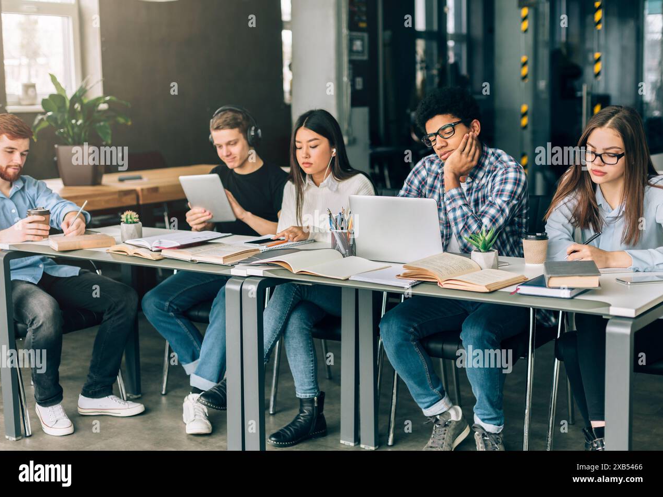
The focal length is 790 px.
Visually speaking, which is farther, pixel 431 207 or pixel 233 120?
pixel 233 120

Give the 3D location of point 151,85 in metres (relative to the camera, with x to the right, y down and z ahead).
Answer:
(-1.45, -1.31, 6.33)

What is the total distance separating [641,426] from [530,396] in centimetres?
68

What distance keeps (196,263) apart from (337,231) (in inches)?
18.5

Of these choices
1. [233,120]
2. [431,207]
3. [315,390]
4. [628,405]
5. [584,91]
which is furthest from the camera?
[584,91]

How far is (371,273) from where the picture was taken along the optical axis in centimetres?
232

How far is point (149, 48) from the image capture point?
628 centimetres

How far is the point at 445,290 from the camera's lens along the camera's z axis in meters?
2.12

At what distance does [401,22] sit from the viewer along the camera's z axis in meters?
7.13

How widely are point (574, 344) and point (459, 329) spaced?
15.1 inches

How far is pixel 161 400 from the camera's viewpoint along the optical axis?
3.26 m

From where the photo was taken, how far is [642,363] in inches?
90.2

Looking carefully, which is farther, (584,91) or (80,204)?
(584,91)

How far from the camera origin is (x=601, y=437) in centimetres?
231

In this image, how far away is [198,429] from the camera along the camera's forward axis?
286 cm

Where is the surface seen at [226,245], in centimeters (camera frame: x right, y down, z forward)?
(-36, -1, 272)

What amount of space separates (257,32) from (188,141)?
1.29m

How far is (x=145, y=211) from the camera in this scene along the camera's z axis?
4.37 metres

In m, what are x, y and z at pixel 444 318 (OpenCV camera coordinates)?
(0.37, 0.23, 2.58)

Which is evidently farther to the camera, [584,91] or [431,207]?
[584,91]

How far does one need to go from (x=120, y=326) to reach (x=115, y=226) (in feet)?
1.79

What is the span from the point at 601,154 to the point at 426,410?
1.00m

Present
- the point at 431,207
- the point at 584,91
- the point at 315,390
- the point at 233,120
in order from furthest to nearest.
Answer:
1. the point at 584,91
2. the point at 233,120
3. the point at 315,390
4. the point at 431,207
